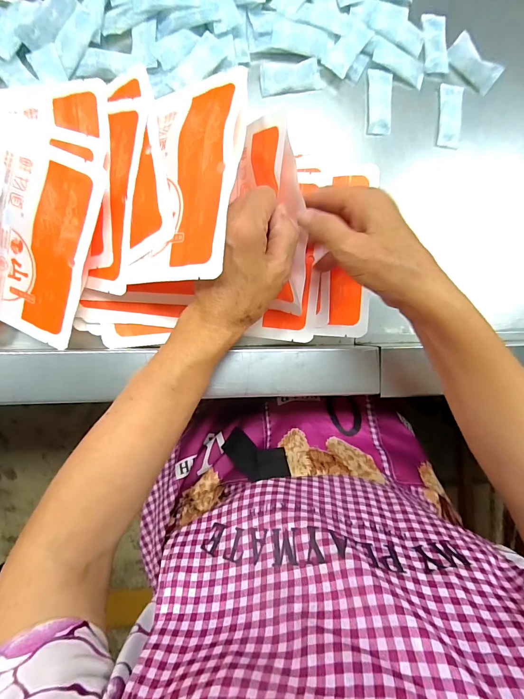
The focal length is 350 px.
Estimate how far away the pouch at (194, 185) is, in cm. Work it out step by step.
Edge pixels: (214, 75), (178, 281)
Real span: about 16.8 cm
Apparent span = sqrt((214 - 178)^2 + (281 - 75)^2) = 209 px
Depth = focal length * real span / apparent span = 350 * 16.8 / 209 = 28.1 cm
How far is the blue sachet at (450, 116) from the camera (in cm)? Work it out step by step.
Edge pixels: (451, 84), (447, 148)
Real span: about 7.6 cm
Apparent span = sqrt((451 - 447)^2 + (148 - 84)^2) = 64 px
Depth = focal length * real span / apparent span = 350 * 7.6 / 64 = 41.6 cm
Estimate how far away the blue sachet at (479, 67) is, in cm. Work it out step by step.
Edge pixels: (452, 44), (494, 84)
Real span: about 6.8 cm
Apparent span = sqrt((494 - 452)^2 + (84 - 44)^2) = 58 px
Depth = focal length * real span / apparent span = 350 * 6.8 / 58 = 41.0 cm
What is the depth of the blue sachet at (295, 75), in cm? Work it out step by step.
Edge pixels: (259, 80), (319, 72)
Real span: about 6.6 cm
Apparent span = sqrt((319 - 259)^2 + (80 - 72)^2) = 61 px
Depth = focal length * real span / apparent span = 350 * 6.6 / 61 = 37.9 cm
